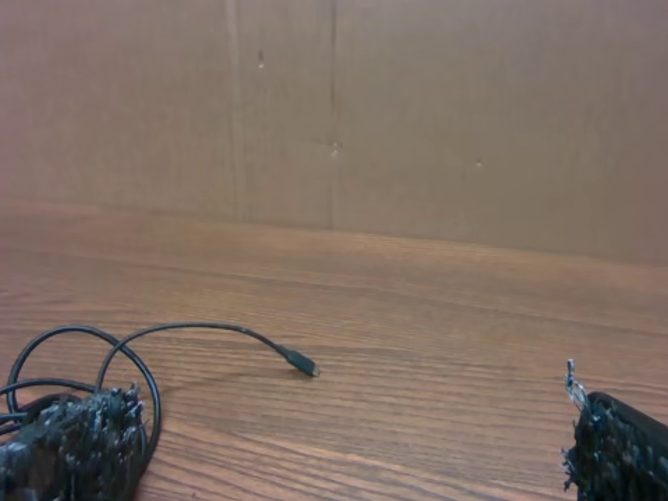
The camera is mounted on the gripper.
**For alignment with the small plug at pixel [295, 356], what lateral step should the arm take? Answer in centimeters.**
Roughly 5.7 cm to the left for the small plug at pixel [295, 356].

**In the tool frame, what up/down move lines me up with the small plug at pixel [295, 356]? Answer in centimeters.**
In the gripper frame, the vertical correction needed to align with the small plug at pixel [295, 356] is 17.3 cm down.

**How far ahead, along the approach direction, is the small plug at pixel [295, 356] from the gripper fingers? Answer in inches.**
Roughly 9.4 in.

